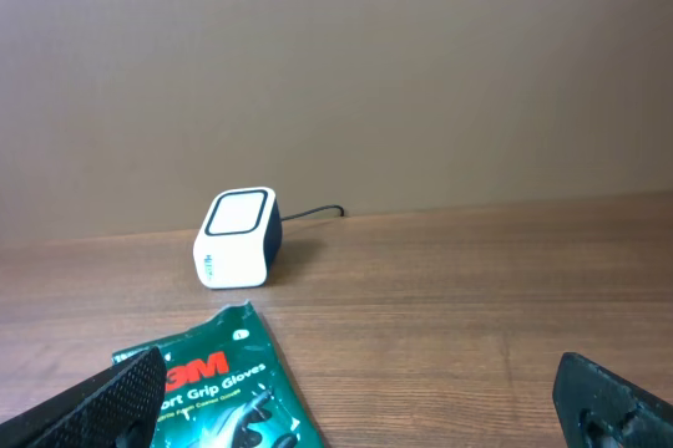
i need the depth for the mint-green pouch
about 12.0 inches
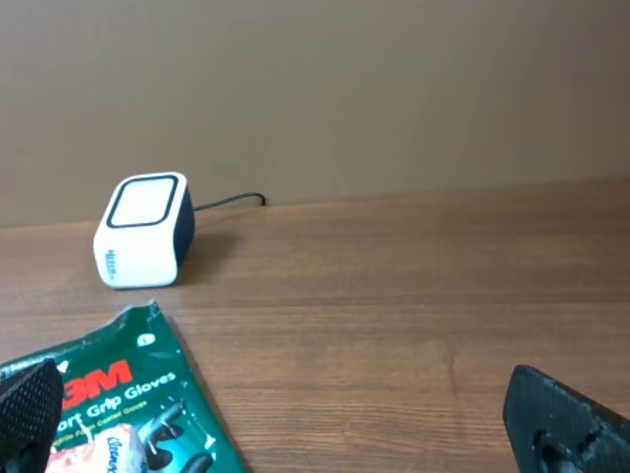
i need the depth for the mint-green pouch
about 13.3 inches
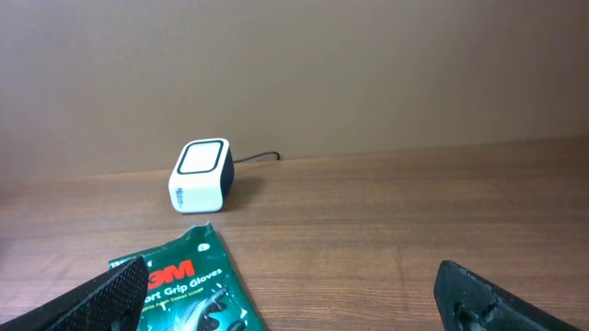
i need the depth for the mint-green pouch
about 12.0 inches
